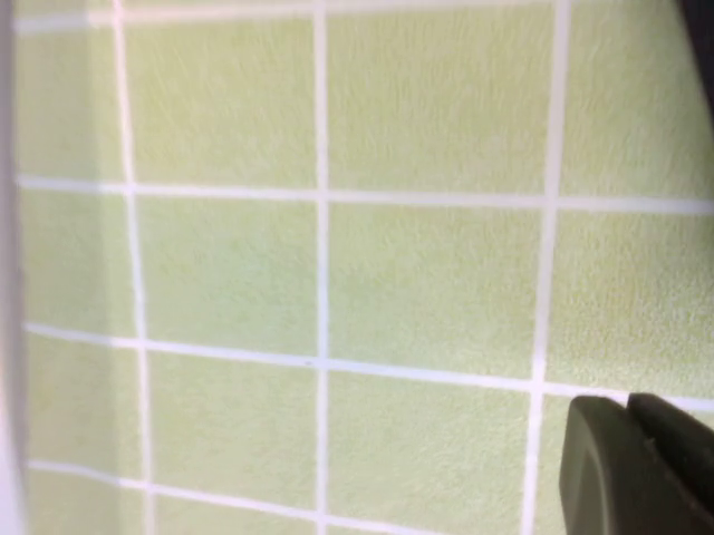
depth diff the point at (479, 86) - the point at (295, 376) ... -2.9 centimetres
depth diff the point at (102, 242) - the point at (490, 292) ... 4.0 centimetres
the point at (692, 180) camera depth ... 15.7 centimetres
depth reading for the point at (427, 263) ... 17.7 centimetres
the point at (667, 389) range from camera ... 16.8 centimetres
